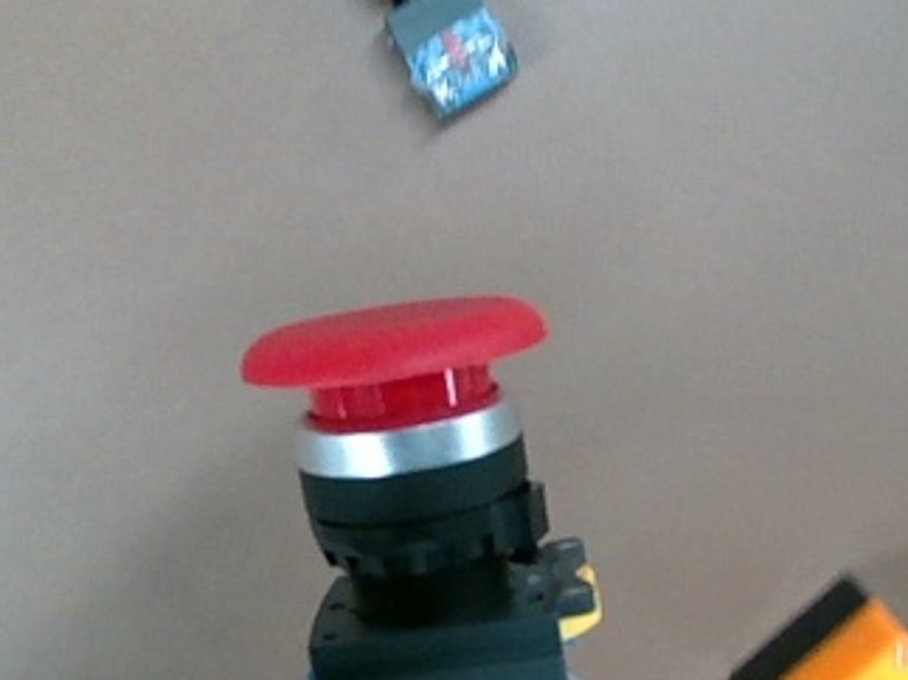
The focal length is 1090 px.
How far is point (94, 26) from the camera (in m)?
0.39
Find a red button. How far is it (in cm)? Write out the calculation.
Position in the image: (383, 369)
Endpoints: (261, 385), (528, 347)
Size in pixels = √((528 − 261)² + (385 − 347)²) = 270 px
True size ≈ 3.5 cm
Depth = focal length × true size ÷ size in pixels = 1090 × 3.5 ÷ 270 = 14.1 cm
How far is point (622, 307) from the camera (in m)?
0.43
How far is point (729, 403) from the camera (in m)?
0.44
